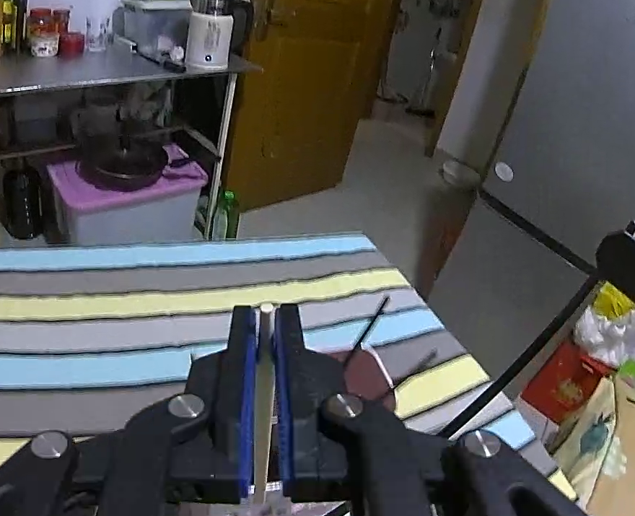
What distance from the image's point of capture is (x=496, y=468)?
0.223 ft

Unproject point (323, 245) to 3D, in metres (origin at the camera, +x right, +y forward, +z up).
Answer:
(0.010, 0.721, 0.020)

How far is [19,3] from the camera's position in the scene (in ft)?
3.306

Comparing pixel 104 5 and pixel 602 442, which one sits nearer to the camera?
pixel 602 442

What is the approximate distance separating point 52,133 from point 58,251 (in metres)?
1.037

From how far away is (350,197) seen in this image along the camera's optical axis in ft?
7.766

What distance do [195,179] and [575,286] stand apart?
1.288 meters

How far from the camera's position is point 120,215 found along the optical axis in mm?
1334

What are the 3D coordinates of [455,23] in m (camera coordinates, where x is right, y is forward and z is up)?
(1.360, 3.601, 2.128)

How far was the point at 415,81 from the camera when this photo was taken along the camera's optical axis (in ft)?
12.557

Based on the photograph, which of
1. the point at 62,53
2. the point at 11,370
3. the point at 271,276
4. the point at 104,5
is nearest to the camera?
the point at 11,370

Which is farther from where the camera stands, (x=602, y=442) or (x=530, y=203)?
(x=530, y=203)

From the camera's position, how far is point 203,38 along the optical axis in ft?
3.997

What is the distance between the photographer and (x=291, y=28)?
1.535 metres

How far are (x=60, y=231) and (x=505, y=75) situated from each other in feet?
9.028

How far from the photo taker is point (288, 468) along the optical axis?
0.243 ft

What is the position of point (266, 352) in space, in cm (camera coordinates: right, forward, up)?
(-1.3, 11.5, -2.5)

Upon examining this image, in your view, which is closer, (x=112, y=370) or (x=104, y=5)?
(x=112, y=370)

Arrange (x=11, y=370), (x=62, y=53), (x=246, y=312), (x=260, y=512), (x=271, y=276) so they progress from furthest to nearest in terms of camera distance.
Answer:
(x=62, y=53) > (x=271, y=276) > (x=11, y=370) > (x=260, y=512) > (x=246, y=312)

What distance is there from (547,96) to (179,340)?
43.26 inches

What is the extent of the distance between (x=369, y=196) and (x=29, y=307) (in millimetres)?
2118

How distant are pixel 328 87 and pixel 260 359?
194.8 cm

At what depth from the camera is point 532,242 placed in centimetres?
120.0
